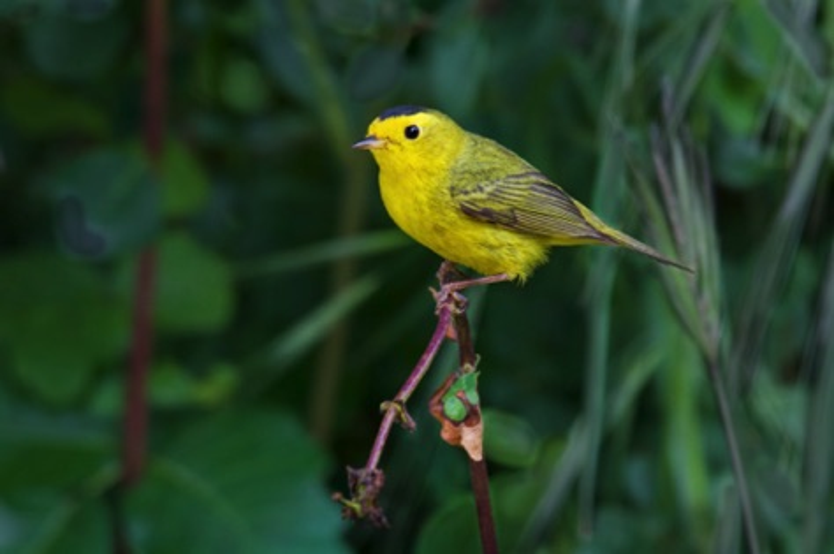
length estimate for the yellow bird: 10.8 cm
the yellow bird at (477, 197) → the reddish-brown stem at (409, 387) length: 13.8 cm
the yellow bird width estimate: 3.8 cm
